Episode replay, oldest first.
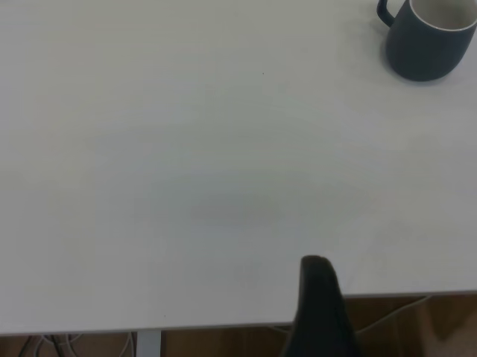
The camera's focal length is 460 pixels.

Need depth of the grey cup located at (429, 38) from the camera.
around 500mm

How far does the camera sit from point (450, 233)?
around 487mm

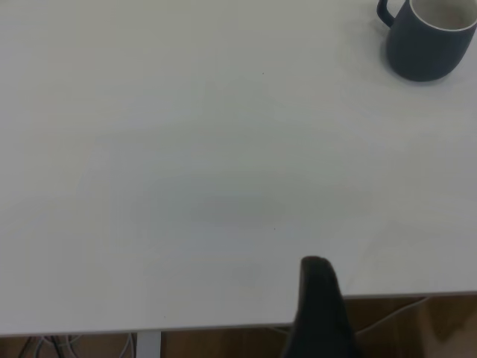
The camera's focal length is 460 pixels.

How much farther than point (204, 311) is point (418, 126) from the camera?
around 94mm

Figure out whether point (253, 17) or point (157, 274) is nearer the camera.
point (157, 274)

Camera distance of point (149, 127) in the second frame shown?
around 538mm

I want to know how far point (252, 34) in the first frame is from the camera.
around 602mm

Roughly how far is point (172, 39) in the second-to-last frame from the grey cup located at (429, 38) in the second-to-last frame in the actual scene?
around 310mm

